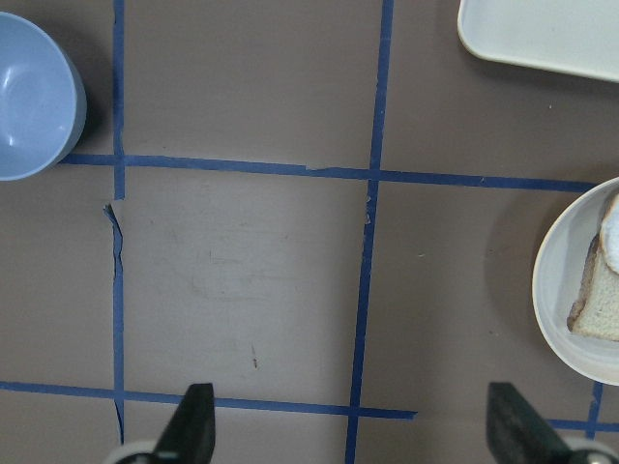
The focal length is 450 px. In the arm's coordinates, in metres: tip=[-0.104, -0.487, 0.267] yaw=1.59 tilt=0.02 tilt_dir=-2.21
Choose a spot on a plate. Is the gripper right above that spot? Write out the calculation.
Plate: at (559, 261)
Where the gripper would land: (331, 264)
Offset right in the image ≈ 0.213 m
Offset up in the image ≈ 0.001 m
Image right, in the arm's axes = (cos(yaw), sin(yaw)) = (cos(1.59), sin(1.59)) = (-0.019, 1.000)
Image up, in the arm's axes = (-sin(yaw), cos(yaw)) = (-1.000, -0.019)
Move = offset right · image right + offset up · image up = 0.213 · (-0.019, 1.000) + 0.001 · (-1.000, -0.019) = (-0.005, 0.213) m
Goal = tip + move = (-0.104, -0.487) + (-0.005, 0.213) = (-0.109, -0.274) m
Distance to move = √((-0.005)² + 0.213²) = 0.213 m
Lined up (within 0.02 m)? 0.213 ≥ 0.02, so no
